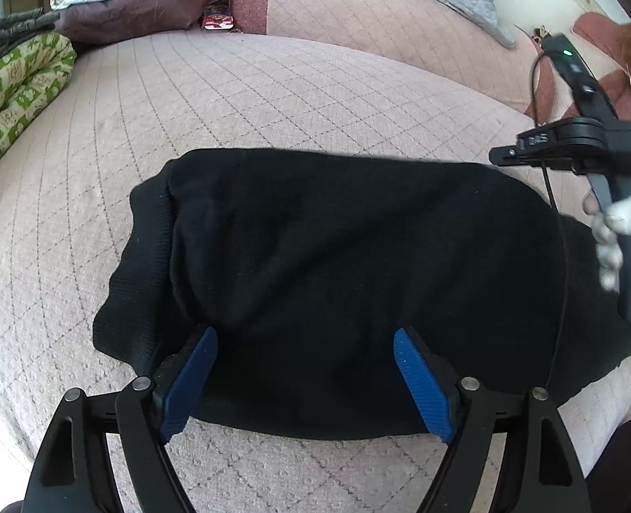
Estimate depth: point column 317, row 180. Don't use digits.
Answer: One hundred thirty-five millimetres.
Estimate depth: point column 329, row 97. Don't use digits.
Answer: Two hundred fifty millimetres.
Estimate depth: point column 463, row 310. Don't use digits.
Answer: One hundred thirty-three millimetres.
